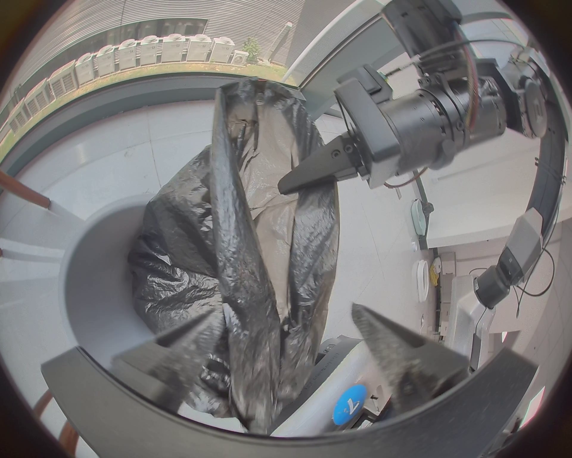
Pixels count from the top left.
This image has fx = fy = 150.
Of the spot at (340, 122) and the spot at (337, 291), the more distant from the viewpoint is the spot at (340, 122).
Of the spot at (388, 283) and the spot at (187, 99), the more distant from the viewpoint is the spot at (388, 283).
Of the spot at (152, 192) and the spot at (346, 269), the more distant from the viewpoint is the spot at (346, 269).
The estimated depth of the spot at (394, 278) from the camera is 0.896 metres.
